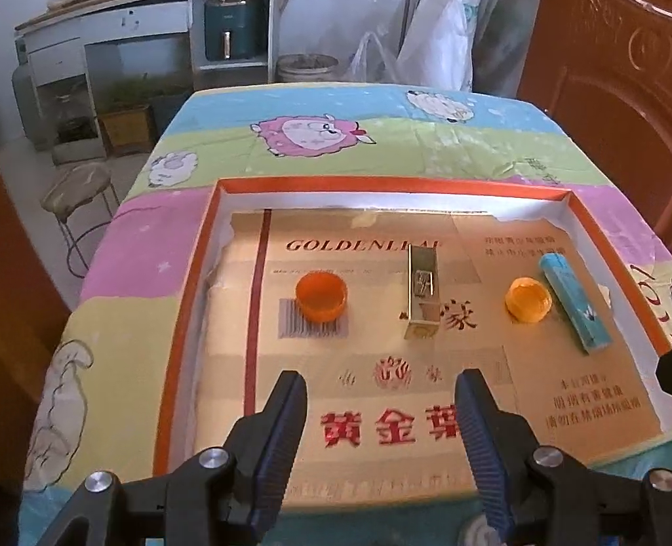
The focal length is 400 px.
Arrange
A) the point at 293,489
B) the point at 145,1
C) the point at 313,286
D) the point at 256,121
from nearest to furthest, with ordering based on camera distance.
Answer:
the point at 293,489 < the point at 313,286 < the point at 256,121 < the point at 145,1

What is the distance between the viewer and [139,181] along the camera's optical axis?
35.0cm

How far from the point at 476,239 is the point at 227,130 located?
0.984 ft

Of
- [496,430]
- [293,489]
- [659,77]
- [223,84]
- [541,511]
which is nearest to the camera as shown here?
[541,511]

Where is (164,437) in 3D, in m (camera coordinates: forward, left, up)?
(0.163, 0.080, -0.074)

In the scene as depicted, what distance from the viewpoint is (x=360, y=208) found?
0.31m

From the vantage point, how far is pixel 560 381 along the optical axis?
0.21m

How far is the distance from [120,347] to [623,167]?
2.748 ft

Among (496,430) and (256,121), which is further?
(256,121)

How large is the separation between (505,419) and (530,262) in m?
0.23

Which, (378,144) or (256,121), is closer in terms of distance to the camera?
(378,144)

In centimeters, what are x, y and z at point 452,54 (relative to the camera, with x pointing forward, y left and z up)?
(121.1, -38.6, 76.7)

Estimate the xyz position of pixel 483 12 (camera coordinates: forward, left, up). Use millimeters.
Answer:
(1307, -565, 1067)

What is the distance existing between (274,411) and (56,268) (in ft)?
4.72

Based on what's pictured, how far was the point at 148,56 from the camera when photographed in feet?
5.12

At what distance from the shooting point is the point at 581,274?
0.27m

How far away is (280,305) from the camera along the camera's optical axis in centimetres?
24.4

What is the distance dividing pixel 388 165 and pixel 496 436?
0.33 m

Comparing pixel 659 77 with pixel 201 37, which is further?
pixel 201 37

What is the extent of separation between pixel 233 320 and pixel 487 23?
1651 millimetres

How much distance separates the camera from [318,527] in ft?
0.52

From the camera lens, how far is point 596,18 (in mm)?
599

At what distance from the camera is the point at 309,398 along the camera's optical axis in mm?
205
